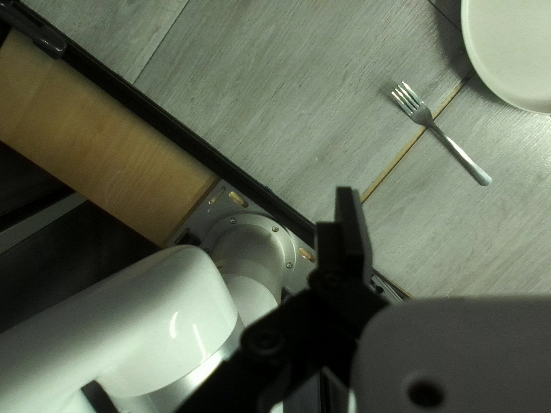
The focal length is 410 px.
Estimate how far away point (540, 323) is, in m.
0.075
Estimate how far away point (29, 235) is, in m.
0.684
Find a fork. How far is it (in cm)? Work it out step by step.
Position in the image: (411, 102)
Edge pixels: (396, 87), (486, 186)
Apparent span = √((486 - 396)² + (186 - 87)²) = 134 px
True span ≈ 17.6 cm
Distance from the camera = focal length × true span / apparent span = 410 × 17.6 / 134 = 53.9 cm
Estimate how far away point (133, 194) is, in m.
0.537
